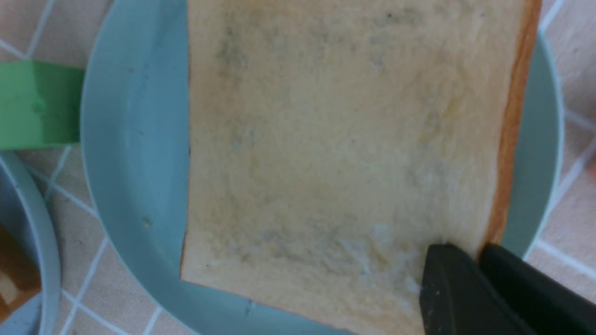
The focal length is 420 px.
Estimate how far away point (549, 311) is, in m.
0.084
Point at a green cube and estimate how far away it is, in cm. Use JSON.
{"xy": [37, 104], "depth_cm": 18.0}
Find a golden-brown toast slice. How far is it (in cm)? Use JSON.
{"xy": [335, 153], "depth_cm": 11.7}
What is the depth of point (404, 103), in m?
0.107
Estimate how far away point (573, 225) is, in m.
0.172
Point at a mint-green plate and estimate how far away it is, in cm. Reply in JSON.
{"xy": [135, 153], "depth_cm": 19.9}
